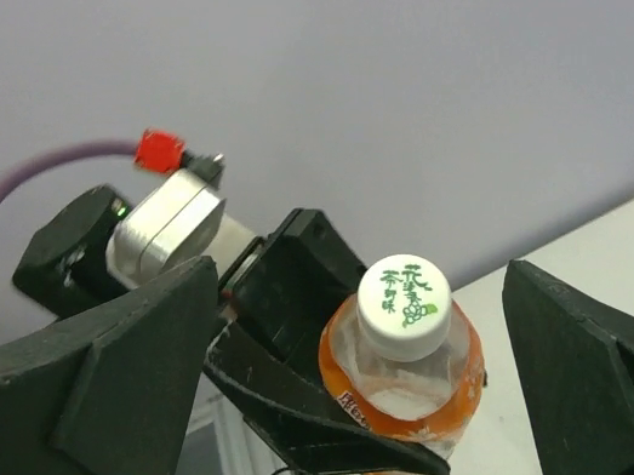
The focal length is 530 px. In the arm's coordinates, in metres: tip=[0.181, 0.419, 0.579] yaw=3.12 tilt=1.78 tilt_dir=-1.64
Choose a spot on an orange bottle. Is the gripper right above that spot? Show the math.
Orange bottle: at (400, 341)
Going straight down, the gripper lands at: (381, 327)
Offset right in the image ≈ 0.005 m
Offset up in the image ≈ -0.005 m
Image right, in the arm's axes = (cos(yaw), sin(yaw)) = (cos(3.12), sin(3.12)) = (-1.000, 0.022)
Image up, in the arm's axes = (-sin(yaw), cos(yaw)) = (-0.022, -1.000)
Move = offset right * image right + offset up * image up = 0.005 * (-1.000, 0.022) + (-0.005) * (-0.022, -1.000) = (-0.005, 0.005) m
Goal = tip + move = (0.181, 0.419) + (-0.005, 0.005) = (0.176, 0.424) m
Length of the move = sqrt((-0.005)^2 + 0.005^2) = 0.007 m
Lined up (within 0.02 m)? 0.007 < 0.02, so yes
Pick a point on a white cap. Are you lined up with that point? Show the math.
White cap: at (404, 286)
Going straight down, the gripper lands at: (381, 327)
Offset right in the image ≈ 0.009 m
Offset up in the image ≈ 0.009 m
Image right, in the arm's axes = (cos(yaw), sin(yaw)) = (cos(3.12), sin(3.12)) = (-1.000, 0.022)
Image up, in the arm's axes = (-sin(yaw), cos(yaw)) = (-0.022, -1.000)
Move = offset right * image right + offset up * image up = 0.009 * (-1.000, 0.022) + 0.009 * (-0.022, -1.000) = (-0.009, -0.009) m
Goal = tip + move = (0.181, 0.419) + (-0.009, -0.009) = (0.172, 0.410) m
Length of the move = sqrt((-0.009)^2 + (-0.009)^2) = 0.013 m
Lined up (within 0.02 m)? 0.013 < 0.02, so yes
